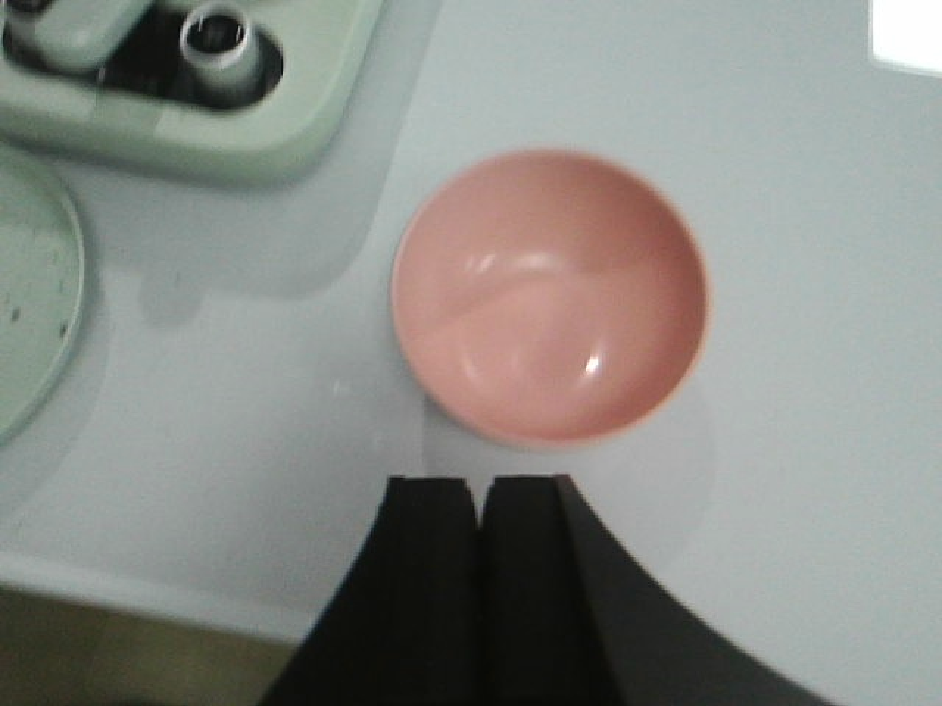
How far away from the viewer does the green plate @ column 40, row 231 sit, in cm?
37

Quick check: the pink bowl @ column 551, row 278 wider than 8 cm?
yes

